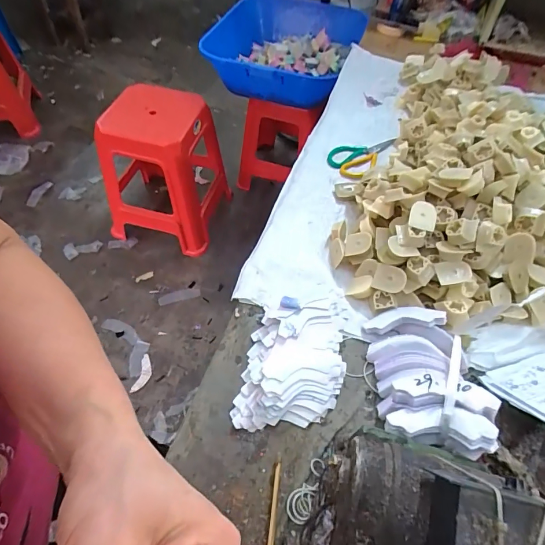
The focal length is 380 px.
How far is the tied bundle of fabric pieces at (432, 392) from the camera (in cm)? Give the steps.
Endpoints: (382, 312), (475, 460)
Real size ≈ 24.0 cm
Size in pixels = √((475 − 382)² + (460 − 312)²) = 175 px
Depth = focal length × real size ÷ size in pixels = 380 × 24.0 ÷ 175 = 52.1 cm
